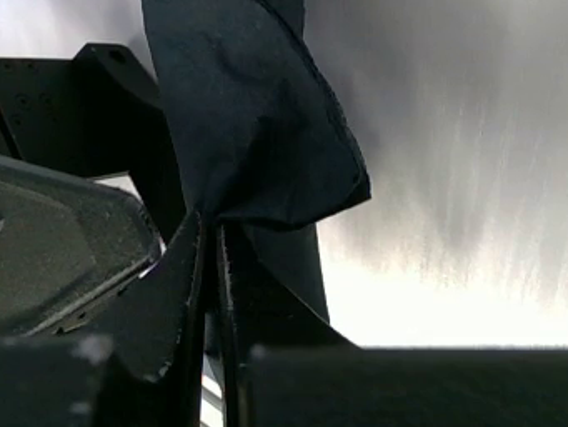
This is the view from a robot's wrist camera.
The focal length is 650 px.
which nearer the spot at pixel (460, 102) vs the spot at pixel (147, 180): the spot at pixel (460, 102)
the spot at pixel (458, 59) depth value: 16.3 centimetres
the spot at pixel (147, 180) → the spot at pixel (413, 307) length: 9.8 centimetres
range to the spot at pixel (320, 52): 18.9 centimetres
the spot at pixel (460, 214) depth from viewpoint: 18.6 centimetres
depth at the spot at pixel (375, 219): 20.7 centimetres
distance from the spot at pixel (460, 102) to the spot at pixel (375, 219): 5.1 centimetres
